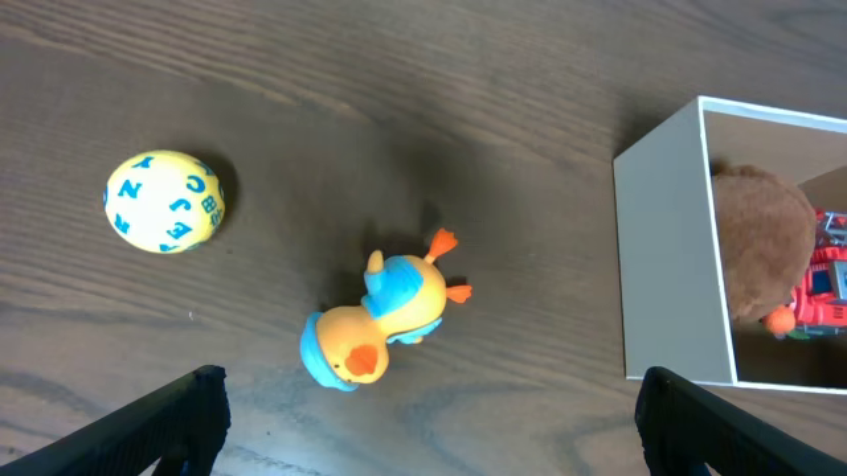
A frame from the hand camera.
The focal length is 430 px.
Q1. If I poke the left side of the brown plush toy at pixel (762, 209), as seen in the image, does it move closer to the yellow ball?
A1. no

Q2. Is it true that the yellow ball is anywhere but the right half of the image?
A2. yes

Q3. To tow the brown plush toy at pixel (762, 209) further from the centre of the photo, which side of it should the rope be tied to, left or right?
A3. right

